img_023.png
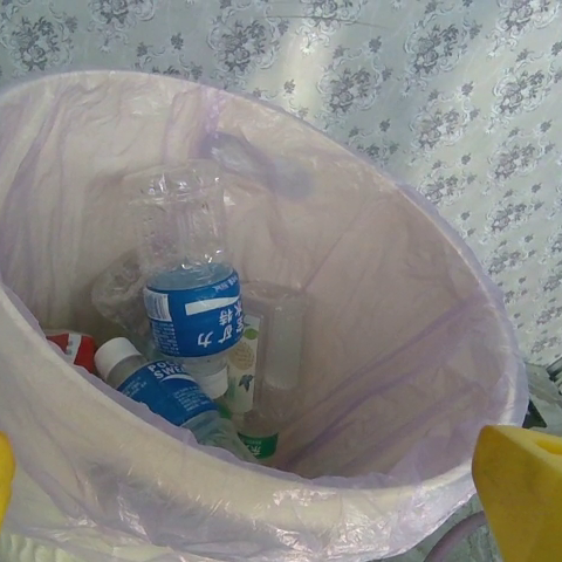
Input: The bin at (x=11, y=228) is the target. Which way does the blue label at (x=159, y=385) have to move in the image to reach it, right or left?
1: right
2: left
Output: 2: left
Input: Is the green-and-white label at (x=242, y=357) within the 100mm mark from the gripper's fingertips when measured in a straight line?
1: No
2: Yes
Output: 1: No
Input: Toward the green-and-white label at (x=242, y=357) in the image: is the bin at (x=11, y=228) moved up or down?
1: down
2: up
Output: 1: down
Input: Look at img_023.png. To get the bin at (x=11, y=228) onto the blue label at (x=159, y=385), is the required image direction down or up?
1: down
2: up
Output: 1: down
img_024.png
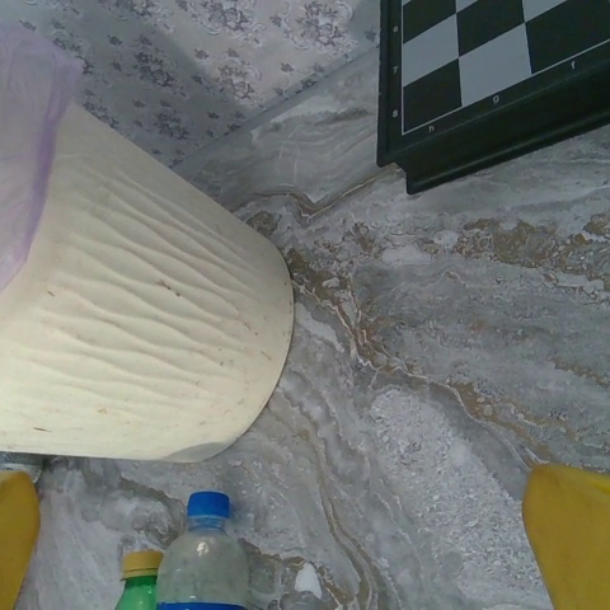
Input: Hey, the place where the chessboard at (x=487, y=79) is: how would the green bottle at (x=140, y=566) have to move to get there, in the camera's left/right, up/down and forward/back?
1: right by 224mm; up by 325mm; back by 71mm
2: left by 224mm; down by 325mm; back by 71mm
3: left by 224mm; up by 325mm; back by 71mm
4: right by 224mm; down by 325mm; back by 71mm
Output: 1: right by 224mm; up by 325mm; back by 71mm
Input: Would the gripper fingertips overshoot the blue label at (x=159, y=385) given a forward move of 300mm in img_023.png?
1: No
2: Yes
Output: 2: Yes
